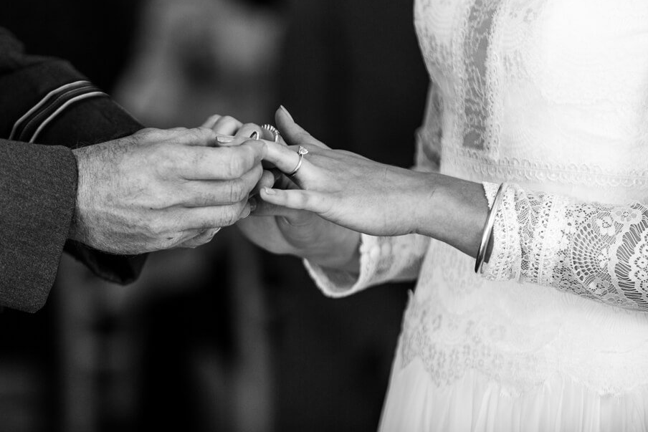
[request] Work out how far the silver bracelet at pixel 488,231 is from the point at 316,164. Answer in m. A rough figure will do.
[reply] 0.15 m
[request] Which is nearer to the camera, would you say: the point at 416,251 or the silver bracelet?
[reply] the silver bracelet
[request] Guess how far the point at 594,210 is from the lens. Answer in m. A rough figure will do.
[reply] 1.14 m
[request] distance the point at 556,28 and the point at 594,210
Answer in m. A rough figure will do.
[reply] 0.14 m
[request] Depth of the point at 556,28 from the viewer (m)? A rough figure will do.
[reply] 1.15 m
